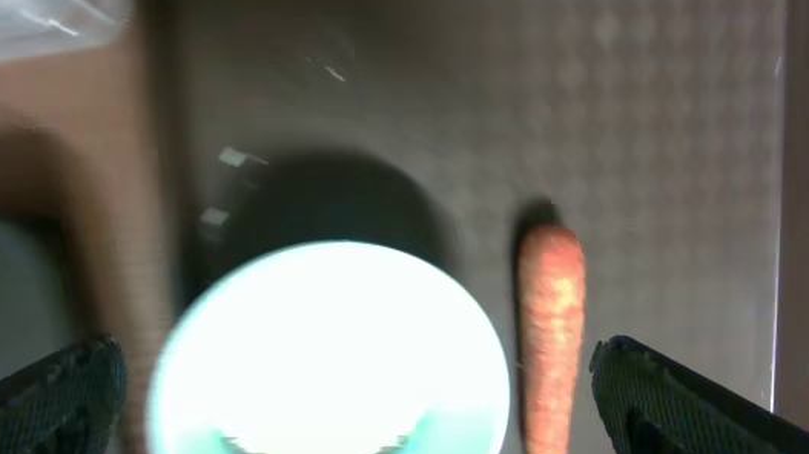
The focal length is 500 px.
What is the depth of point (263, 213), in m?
0.206
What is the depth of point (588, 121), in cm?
22.5
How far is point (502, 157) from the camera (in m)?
0.220
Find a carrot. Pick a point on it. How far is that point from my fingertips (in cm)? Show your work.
Where the fingertips would meet: pixel (353, 361), depth: about 9.5 cm
Carrot: pixel (550, 252), depth: about 20.3 cm
Forward = object depth - fingertip depth = 20.3 - 9.5 = 10.8 cm
Right of the fingertips: about 7.9 cm
Down from the fingertips: about -0.6 cm
Total distance = sqrt(forward^2 + right^2 + down^2) = sqrt(10.8^2 + 7.9^2 + (-0.6)^2) = 13.4 cm
